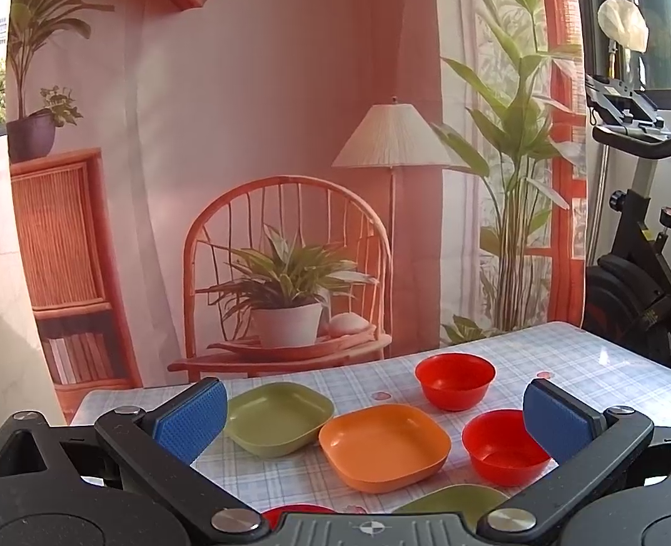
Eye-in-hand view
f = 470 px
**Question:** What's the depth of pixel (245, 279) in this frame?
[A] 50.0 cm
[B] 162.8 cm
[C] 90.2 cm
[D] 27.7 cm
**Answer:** [C] 90.2 cm

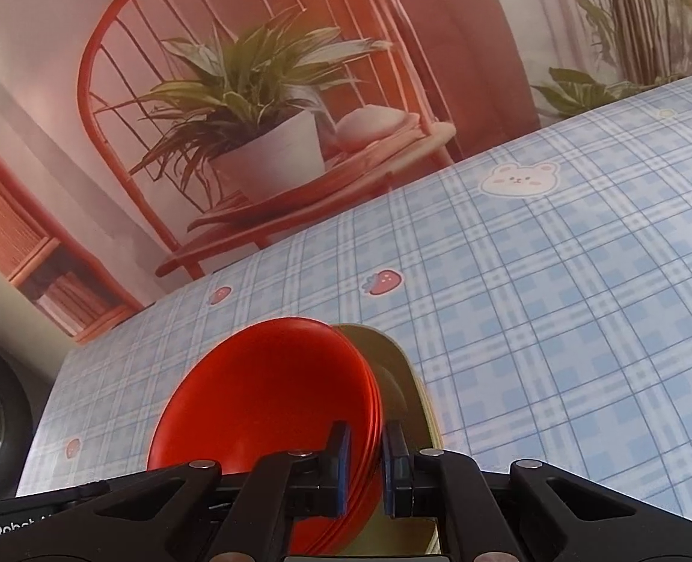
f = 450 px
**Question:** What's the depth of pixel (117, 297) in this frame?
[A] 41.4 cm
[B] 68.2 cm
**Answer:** [B] 68.2 cm

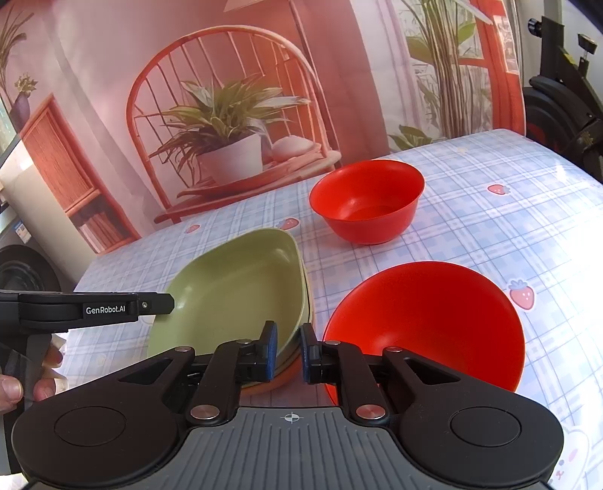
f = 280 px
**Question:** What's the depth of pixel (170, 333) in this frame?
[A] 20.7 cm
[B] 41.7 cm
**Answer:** [A] 20.7 cm

